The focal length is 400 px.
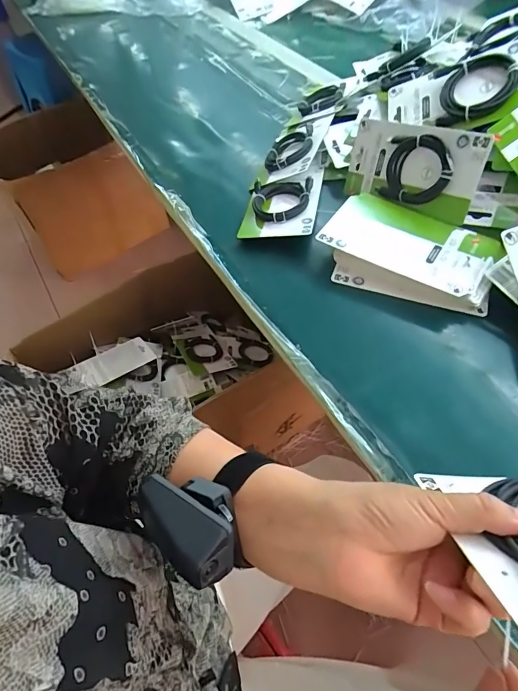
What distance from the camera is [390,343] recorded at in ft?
1.462

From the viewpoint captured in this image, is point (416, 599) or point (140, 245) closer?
point (416, 599)

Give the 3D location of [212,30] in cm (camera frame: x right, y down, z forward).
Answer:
(-12.4, -84.5, 105.9)

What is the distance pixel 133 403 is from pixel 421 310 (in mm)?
342

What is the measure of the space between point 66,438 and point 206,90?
3.015 ft

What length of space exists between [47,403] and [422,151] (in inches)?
19.76

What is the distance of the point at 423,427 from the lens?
389mm

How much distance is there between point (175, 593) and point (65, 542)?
0.529 feet

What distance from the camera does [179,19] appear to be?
111.5 centimetres

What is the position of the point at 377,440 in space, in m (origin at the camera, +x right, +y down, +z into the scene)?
(0.113, 0.090, 0.380)

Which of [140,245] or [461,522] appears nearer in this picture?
[461,522]

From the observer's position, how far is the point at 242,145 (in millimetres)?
680

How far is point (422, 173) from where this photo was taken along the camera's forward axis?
0.501 m

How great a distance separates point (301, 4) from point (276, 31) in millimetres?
89

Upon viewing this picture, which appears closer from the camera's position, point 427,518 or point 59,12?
point 427,518

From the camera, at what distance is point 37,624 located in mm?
177

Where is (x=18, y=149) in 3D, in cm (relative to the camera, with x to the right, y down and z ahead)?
(-82.4, -67.4, 136.0)

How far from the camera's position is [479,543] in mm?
216

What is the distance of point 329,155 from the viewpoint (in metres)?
0.610

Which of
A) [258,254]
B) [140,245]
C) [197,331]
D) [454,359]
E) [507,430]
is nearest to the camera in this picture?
[507,430]

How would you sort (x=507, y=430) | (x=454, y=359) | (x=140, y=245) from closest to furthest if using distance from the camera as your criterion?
(x=507, y=430), (x=454, y=359), (x=140, y=245)

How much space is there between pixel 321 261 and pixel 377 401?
0.641ft

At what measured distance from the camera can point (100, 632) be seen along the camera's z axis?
0.671 feet
